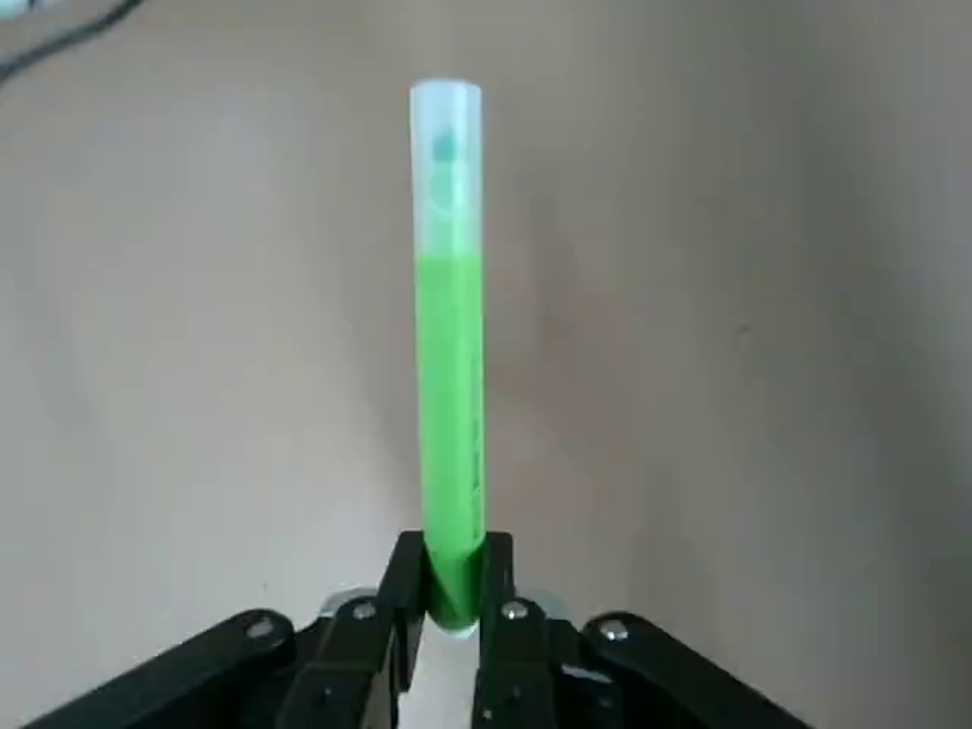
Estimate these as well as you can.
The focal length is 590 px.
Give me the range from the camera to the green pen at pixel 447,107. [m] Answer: Approx. 0.123 m.
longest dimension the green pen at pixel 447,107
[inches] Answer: Approx. 5.0 in.
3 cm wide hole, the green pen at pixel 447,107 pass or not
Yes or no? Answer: Yes.
